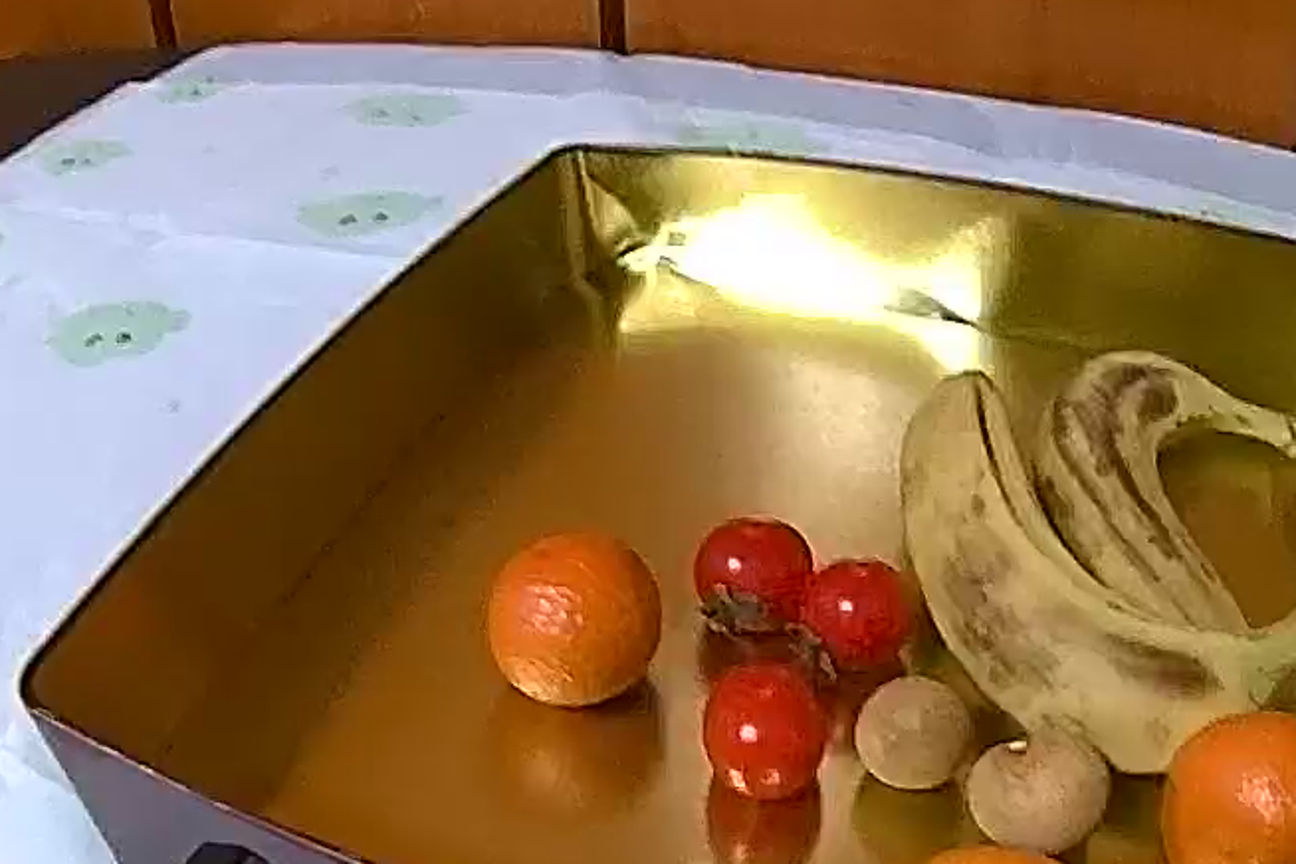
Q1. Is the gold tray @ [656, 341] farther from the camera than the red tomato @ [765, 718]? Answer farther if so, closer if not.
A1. farther

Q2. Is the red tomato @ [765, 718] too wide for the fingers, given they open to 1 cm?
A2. yep

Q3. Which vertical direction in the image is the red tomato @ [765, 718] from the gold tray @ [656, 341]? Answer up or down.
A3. down

